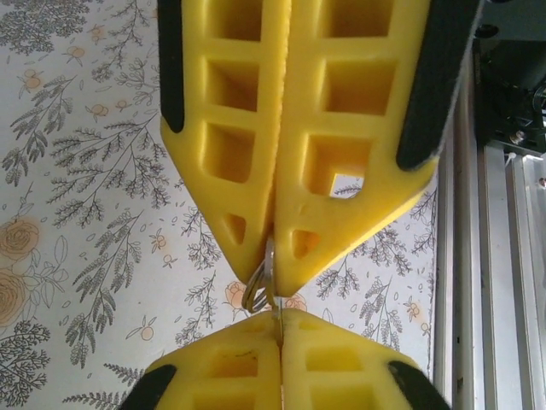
distance from camera to the metal rail at (504, 256) (cm) ... 28.9
point (475, 284) depth (cm) ... 27.5
Distance (the thin metal key at (276, 312), the metal rail at (504, 256)) (cm) ... 29.1
camera depth of the thin metal key at (276, 312) (cm) ... 7.9
